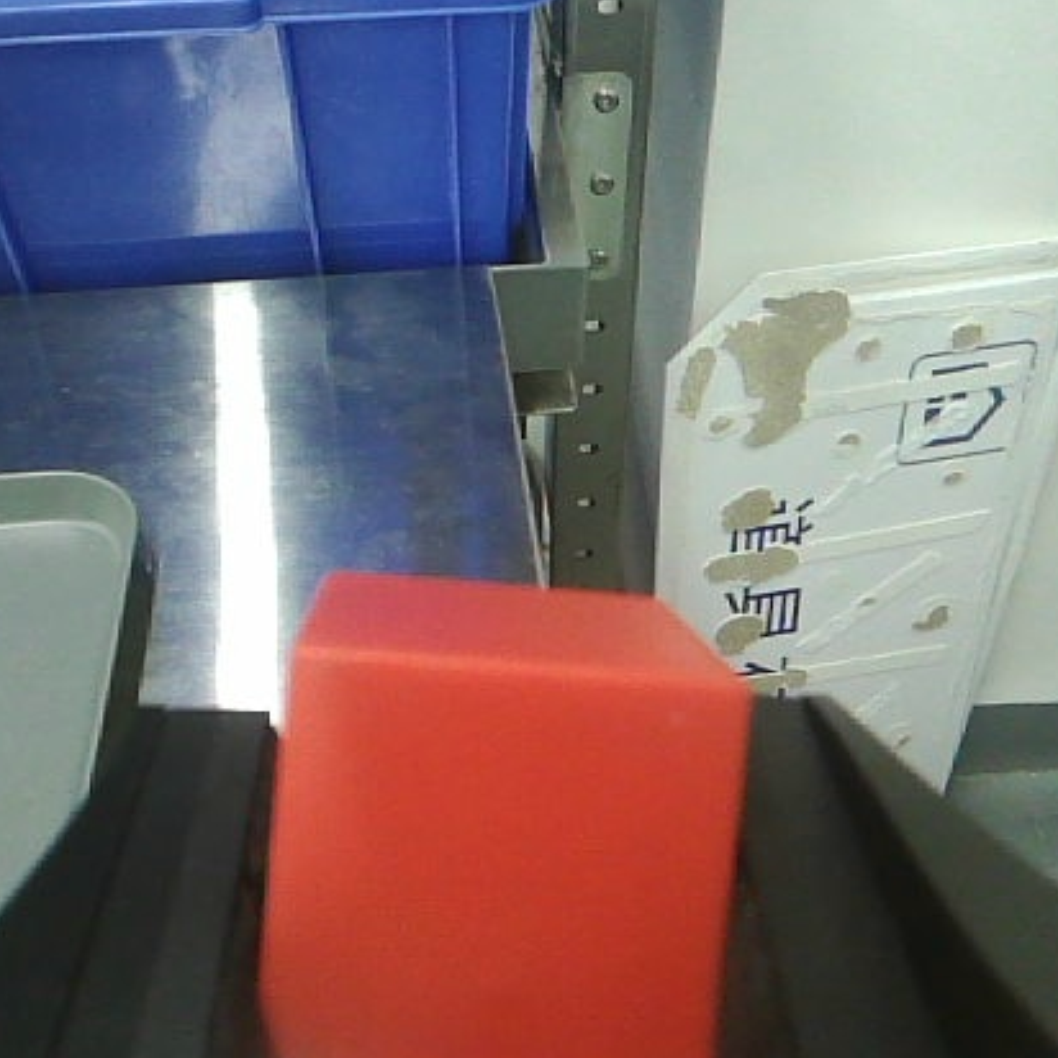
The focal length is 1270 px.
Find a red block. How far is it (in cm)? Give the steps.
Position in the image: (512, 774)
Edges: (272, 830), (733, 869)
Apparent size = √((733 - 272)² + (869 - 830)²) = 463 px
True size ≈ 3.2 cm
Distance from the camera = focal length · true size / apparent size = 1270 · 3.2 / 463 = 8.8 cm
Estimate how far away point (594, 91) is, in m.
0.695
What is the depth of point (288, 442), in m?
0.488
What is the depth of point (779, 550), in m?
1.009
